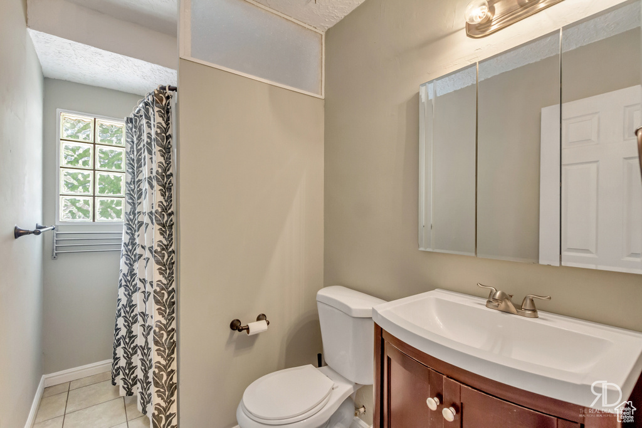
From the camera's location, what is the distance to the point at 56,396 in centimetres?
209

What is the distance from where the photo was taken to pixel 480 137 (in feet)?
3.88

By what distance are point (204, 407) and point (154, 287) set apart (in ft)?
2.26

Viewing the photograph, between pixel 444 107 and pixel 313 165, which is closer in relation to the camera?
pixel 444 107

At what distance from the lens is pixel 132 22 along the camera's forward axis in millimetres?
1955

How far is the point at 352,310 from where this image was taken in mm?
1405

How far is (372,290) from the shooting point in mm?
1664

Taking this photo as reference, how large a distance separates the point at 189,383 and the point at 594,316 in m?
1.73

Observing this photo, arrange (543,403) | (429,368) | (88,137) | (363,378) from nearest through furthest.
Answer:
(543,403) < (429,368) < (363,378) < (88,137)

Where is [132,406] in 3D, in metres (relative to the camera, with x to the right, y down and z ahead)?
(-1.29, 1.31, 2.02)

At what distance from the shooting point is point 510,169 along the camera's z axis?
1.10 meters

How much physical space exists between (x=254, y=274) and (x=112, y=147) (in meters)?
1.80

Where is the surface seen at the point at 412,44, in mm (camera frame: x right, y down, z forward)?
(451, -834, 1454)

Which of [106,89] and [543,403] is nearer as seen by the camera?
[543,403]

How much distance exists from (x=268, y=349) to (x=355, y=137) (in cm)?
138

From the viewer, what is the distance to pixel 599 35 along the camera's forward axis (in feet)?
2.98

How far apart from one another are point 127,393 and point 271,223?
4.99ft

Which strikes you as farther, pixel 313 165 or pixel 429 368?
pixel 313 165

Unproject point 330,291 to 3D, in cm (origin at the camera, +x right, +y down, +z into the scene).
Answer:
(5, 43, 165)

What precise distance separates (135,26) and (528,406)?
8.88 feet

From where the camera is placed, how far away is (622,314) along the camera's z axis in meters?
0.88

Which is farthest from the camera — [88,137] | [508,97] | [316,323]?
[88,137]

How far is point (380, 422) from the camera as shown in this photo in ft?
3.26
